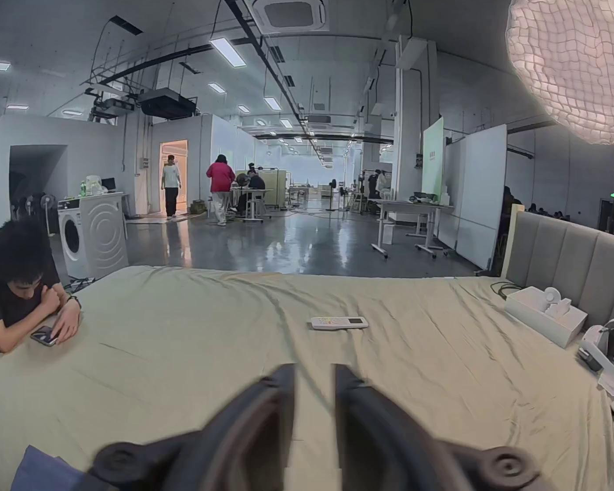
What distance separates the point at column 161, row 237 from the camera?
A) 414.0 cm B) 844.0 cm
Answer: A
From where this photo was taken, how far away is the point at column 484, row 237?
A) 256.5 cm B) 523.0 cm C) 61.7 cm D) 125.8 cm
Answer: A
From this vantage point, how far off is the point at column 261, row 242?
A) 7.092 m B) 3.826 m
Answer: B
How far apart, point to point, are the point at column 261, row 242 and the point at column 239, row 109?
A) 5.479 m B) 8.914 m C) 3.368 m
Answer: A
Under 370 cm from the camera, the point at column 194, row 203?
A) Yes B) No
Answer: B
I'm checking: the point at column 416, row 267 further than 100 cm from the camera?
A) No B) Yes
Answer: B
